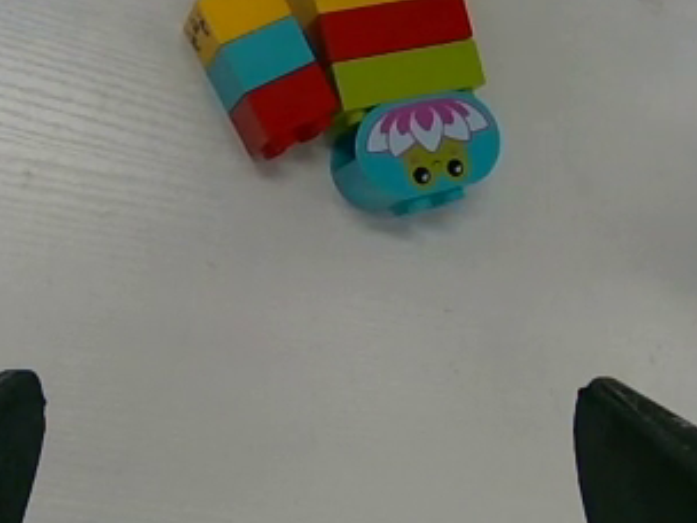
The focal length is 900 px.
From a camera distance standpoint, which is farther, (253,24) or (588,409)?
(253,24)

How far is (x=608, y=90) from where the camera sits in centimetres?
41.9

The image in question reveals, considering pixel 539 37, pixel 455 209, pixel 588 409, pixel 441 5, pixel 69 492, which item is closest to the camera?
pixel 588 409

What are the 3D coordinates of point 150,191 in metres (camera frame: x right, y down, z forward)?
(-0.076, -0.027, 0.343)

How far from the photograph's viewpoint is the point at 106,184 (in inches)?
13.31

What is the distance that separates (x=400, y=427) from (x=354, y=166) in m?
0.108

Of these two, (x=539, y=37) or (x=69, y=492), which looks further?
(x=539, y=37)

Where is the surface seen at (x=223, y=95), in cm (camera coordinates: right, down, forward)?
(-4.8, -6.4, 34.6)

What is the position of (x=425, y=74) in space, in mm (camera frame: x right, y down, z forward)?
(30, -72, 348)

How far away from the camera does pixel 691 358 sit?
0.418m

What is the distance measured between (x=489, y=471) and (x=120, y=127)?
205 millimetres

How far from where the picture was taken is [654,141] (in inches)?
16.72

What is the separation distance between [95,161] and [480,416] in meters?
0.187

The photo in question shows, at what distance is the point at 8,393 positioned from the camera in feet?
0.441

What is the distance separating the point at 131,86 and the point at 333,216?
94mm

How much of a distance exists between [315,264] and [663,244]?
170mm

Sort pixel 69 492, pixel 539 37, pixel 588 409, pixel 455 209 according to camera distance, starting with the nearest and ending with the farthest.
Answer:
1. pixel 588 409
2. pixel 69 492
3. pixel 455 209
4. pixel 539 37

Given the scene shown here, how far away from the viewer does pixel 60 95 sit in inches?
13.24

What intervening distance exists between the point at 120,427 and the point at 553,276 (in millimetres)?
196

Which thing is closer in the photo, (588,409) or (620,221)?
(588,409)

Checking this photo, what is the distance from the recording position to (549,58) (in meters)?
0.411

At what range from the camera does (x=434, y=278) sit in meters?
0.378

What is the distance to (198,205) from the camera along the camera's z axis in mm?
349
